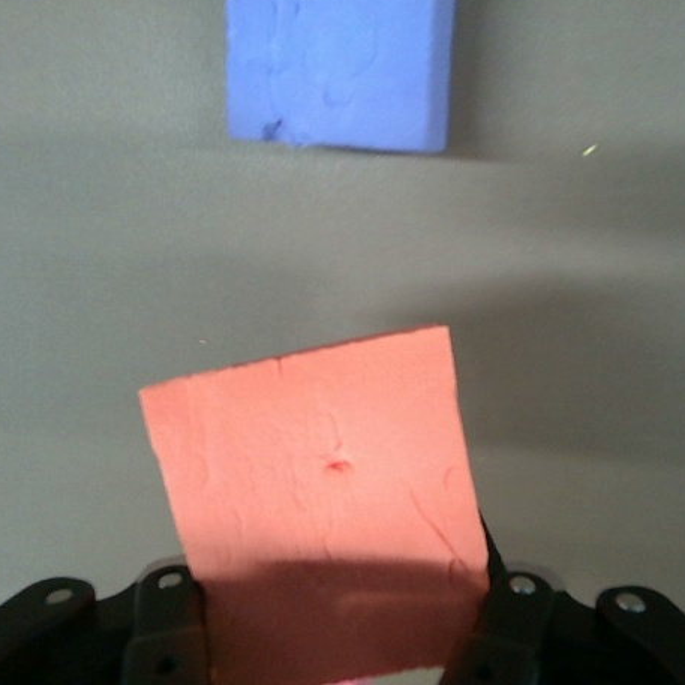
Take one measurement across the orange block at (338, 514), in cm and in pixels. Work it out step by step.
True span ≈ 5.6 cm
Endpoints: (183, 543), (472, 489)
Span in pixels = √((472 − 183)² + (543 − 489)²) = 294 px
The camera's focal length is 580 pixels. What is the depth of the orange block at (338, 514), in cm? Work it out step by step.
Distance = focal length × true span / span in pixels = 580 × 5.6 / 294 = 11.0 cm
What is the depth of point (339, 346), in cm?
10.6
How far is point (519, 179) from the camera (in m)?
0.22
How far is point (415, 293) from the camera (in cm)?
24.3
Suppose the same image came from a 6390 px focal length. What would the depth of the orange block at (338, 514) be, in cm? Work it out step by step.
Distance = focal length × true span / span in pixels = 6390 × 5.6 / 294 = 121.7 cm
